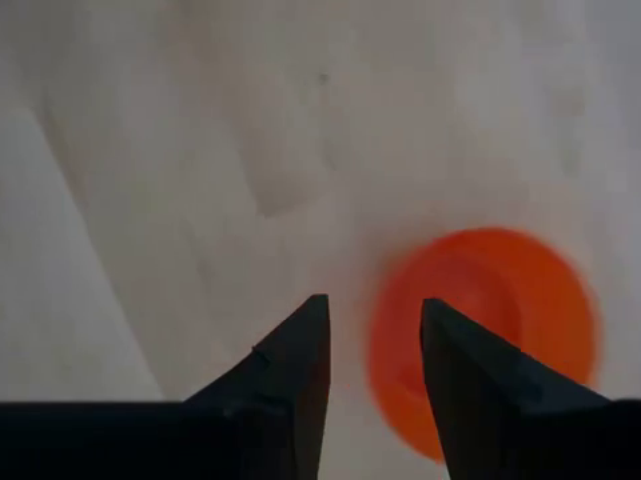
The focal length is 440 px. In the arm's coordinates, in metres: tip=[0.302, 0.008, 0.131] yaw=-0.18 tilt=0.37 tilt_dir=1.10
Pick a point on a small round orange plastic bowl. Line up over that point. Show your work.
Small round orange plastic bowl: at (489, 287)
Spot straight below the gripper: (322, 272)
Offset right in the picture ≈ 0.097 m
Offset up in the picture ≈ -0.010 m
Picture right, in the arm's axes = (cos(yaw), sin(yaw)) = (cos(-0.18), sin(-0.18)) = (0.984, -0.179)
Picture up, in the arm's axes = (-sin(yaw), cos(yaw)) = (0.179, 0.984)
Move = offset right × picture right + offset up × picture up = 0.097 × (0.984, -0.179) + (-0.010) × (0.179, 0.984) = (0.094, -0.027) m
Goal = tip + move = (0.302, 0.008) + (0.094, -0.027) = (0.396, -0.019) m
Length of the move = √(0.094² + (-0.027)²) = 0.098 m
Lined up already (within 0.02 m)? 0.098 ≥ 0.02, so no
